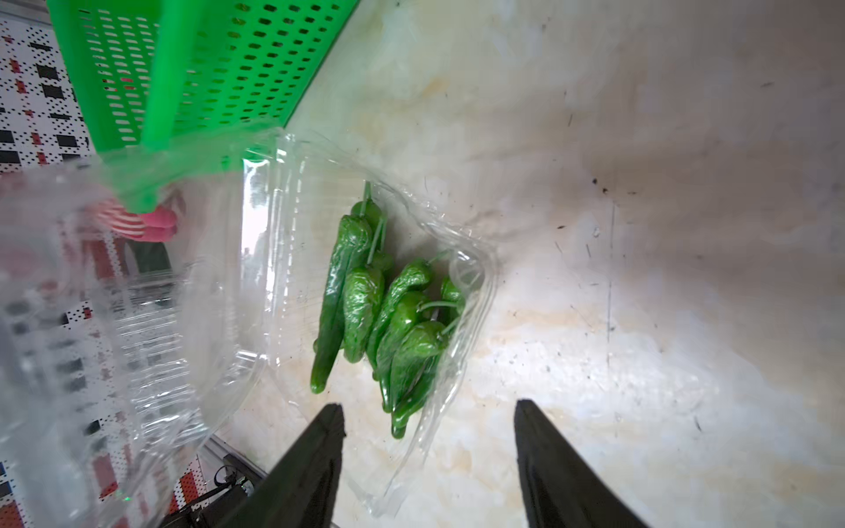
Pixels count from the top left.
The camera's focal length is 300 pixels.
Is a rightward sweep from the image centre the one that risks meeting the green basket at column 239, row 56? -> no
A person stands in front of the camera, facing it. Which of their hands, left or right, is nearer to the green basket at column 239, row 56? -> right
